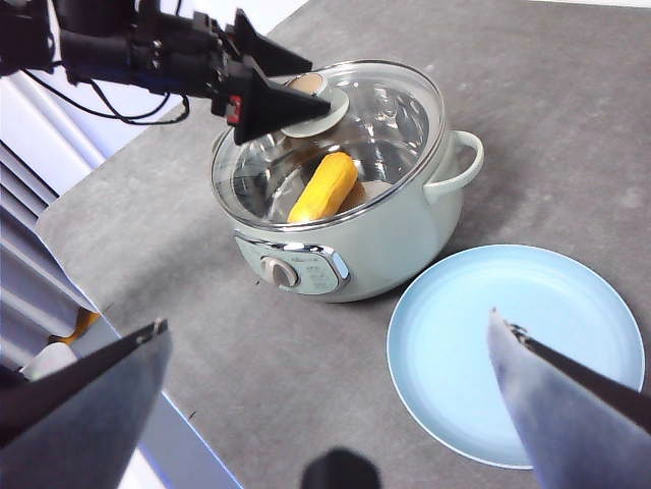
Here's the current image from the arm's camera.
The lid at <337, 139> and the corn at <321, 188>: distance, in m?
about 0.094 m
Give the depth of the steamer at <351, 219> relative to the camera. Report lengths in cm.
about 38.1 cm
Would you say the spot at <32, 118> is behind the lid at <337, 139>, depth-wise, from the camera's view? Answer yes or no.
yes
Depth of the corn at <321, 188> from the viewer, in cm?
about 48.6 cm
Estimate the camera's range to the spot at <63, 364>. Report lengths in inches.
about 26.5 in
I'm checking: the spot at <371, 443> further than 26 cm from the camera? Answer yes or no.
yes
